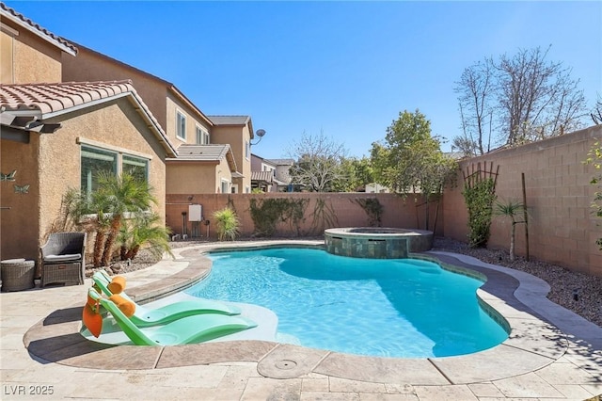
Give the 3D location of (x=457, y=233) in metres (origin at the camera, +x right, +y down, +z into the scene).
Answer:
(7.68, 1.64, 16.44)

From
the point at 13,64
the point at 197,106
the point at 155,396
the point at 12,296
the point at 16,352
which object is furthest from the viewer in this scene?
the point at 197,106

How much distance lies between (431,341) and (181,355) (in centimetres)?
466

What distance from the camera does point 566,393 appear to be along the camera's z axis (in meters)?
3.59

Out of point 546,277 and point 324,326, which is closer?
point 324,326

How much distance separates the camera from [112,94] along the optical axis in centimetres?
1030

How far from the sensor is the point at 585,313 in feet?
20.2

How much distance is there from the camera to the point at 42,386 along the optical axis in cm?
372

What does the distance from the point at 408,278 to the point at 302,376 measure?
26.6 feet

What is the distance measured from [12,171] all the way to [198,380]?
25.1 ft

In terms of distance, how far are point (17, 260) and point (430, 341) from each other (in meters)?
9.15

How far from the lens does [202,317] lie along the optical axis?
659 centimetres

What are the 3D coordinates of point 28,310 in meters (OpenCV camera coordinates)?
(-5.07, 2.04, 6.24)

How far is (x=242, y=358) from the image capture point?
4441 millimetres

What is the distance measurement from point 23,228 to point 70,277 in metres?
1.71

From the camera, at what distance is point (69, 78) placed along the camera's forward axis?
60.8ft

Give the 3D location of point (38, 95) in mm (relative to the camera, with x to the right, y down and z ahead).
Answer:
(-6820, -2721, 8695)

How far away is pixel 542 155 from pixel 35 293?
14.1 meters

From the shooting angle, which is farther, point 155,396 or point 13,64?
point 13,64

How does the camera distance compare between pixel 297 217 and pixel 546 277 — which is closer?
pixel 546 277

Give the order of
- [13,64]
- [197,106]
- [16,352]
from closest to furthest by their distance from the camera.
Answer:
[16,352]
[13,64]
[197,106]

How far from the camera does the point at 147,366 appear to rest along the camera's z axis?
165 inches

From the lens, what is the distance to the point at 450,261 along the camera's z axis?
464 inches
